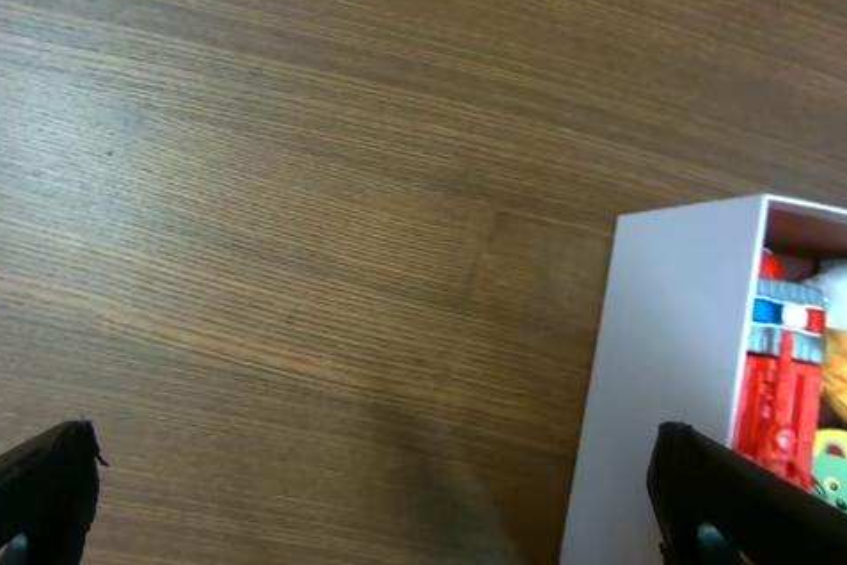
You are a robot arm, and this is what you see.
1. What's the distance between the gripper's fingertips and the red toy fire truck?
186 mm
